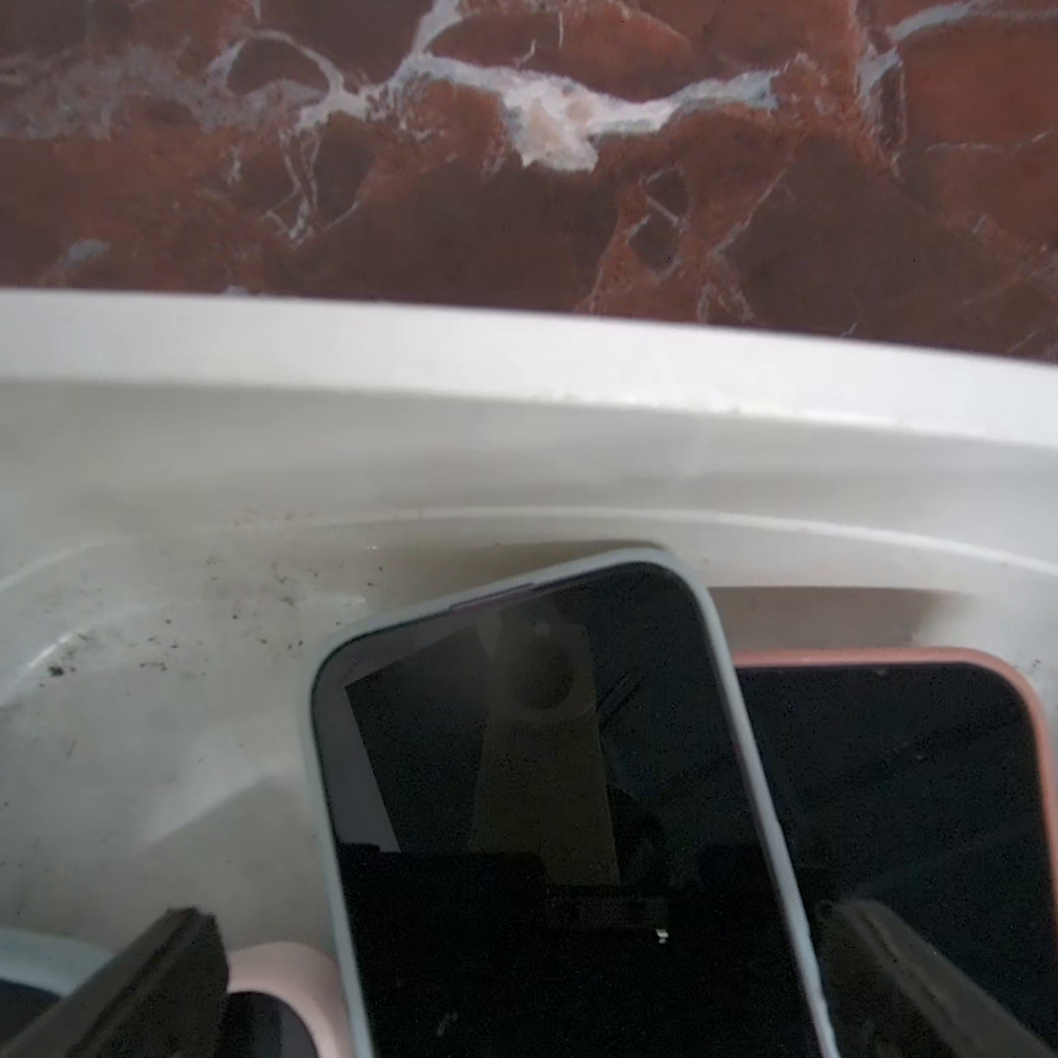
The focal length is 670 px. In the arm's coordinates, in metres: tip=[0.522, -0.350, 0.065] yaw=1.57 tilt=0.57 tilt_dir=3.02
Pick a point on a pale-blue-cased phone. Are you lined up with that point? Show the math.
Pale-blue-cased phone: pixel (563, 796)
Spot straight below the gripper: (514, 902)
Gap right in the image ≈ 0.008 m
Gap up in the image ≈ 0.016 m
Image right, in the arm's axes = (cos(yaw), sin(yaw)) = (cos(1.57), sin(1.57)) = (0.001, 1.000)
Image up, in the arm's axes = (-sin(yaw), cos(yaw)) = (-1.000, 0.001)
Move = gap right × image right + gap up × image up = 0.008 × (0.001, 1.000) + 0.016 × (-1.000, 0.001) = (-0.016, 0.008) m
Target = tip + move = (0.522, -0.350) + (-0.016, 0.008) = (0.506, -0.342) m
Distance to move = √((-0.016)² + 0.008²) = 0.018 m
Lined up (within 0.02 m)? 0.018 < 0.02, so yes
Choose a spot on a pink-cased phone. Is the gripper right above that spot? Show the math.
Pink-cased phone: pixel (913, 776)
Spot straight below the gripper: (514, 902)
Gap right in the image ≈ 0.070 m
Gap up in the image ≈ 0.017 m
Image right, in the arm's axes = (cos(yaw), sin(yaw)) = (cos(1.57), sin(1.57)) = (0.001, 1.000)
Image up, in the arm's axes = (-sin(yaw), cos(yaw)) = (-1.000, 0.001)
Move = gap right × image right + gap up × image up = 0.070 × (0.001, 1.000) + 0.017 × (-1.000, 0.001) = (-0.017, 0.070) m
Target = tip + move = (0.522, -0.350) + (-0.017, 0.070) = (0.505, -0.280) m
Distance to move = √((-0.017)² + 0.070²) = 0.072 m
Lined up (within 0.02 m)? 0.072 ≥ 0.02, so no
